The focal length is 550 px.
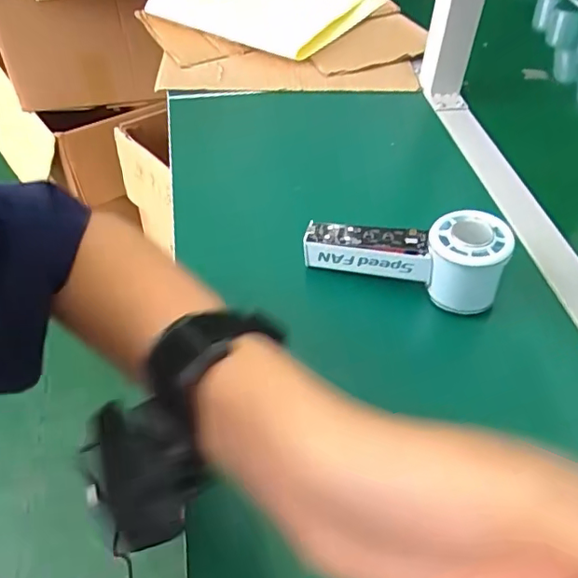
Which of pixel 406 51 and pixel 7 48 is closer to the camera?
pixel 406 51

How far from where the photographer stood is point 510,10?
125.4 cm

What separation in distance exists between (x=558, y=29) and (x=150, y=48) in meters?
0.714

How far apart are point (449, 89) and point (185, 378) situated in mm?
545

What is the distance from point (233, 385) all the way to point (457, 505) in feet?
0.300

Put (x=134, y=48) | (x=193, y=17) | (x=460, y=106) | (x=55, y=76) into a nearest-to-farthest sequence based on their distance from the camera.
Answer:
(x=460, y=106)
(x=193, y=17)
(x=134, y=48)
(x=55, y=76)

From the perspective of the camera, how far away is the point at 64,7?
95.4 cm

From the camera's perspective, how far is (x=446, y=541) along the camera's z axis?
0.157m

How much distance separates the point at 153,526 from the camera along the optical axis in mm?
206

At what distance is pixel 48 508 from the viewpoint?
3.532ft

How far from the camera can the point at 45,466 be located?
107.8 centimetres

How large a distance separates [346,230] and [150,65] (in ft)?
2.640

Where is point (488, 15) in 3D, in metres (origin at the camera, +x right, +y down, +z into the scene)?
(0.462, -0.632, 1.267)

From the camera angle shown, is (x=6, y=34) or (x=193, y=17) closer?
(x=193, y=17)

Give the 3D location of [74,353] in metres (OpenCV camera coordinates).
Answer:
(-0.476, 0.144, 1.215)

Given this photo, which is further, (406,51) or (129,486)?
(406,51)

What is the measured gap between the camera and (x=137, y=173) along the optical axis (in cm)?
116.2

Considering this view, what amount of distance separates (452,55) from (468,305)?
0.345m

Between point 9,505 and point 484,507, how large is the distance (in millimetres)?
1142

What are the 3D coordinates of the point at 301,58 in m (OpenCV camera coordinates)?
(0.016, -0.288, 0.685)

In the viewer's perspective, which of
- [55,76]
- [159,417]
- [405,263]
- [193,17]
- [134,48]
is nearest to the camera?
[159,417]

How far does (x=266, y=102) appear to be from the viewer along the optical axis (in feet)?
2.147
